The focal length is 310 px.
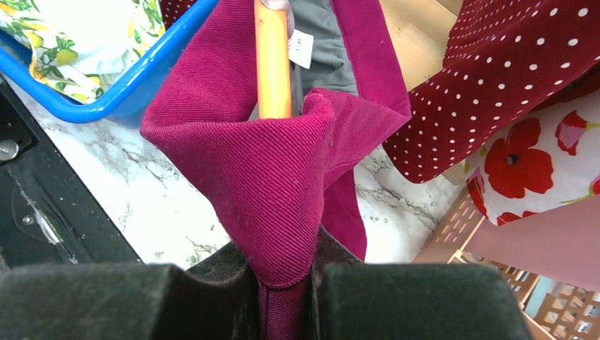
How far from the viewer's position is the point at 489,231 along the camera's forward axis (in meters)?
0.347

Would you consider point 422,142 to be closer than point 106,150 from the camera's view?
Yes

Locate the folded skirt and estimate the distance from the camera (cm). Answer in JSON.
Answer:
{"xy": [262, 163], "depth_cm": 6.7}

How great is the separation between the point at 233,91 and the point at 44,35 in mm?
321

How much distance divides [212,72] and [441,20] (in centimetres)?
49.6

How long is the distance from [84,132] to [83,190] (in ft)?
0.266

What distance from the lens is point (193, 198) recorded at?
16.17 inches

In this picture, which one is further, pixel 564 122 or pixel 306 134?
pixel 564 122

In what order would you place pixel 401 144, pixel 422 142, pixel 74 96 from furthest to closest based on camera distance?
pixel 74 96
pixel 401 144
pixel 422 142

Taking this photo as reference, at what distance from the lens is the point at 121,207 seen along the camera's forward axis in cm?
40.4

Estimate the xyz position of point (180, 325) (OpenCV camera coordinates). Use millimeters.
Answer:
(-16, 20, 40)

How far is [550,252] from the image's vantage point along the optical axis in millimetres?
285

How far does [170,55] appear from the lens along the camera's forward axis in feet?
1.091

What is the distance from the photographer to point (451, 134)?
21.3 cm

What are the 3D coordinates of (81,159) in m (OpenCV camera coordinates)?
(-0.301, -0.016, 0.415)

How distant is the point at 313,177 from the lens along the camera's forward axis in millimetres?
73

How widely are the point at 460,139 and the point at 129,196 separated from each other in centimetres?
39.6

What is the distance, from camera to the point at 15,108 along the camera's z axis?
42.6cm
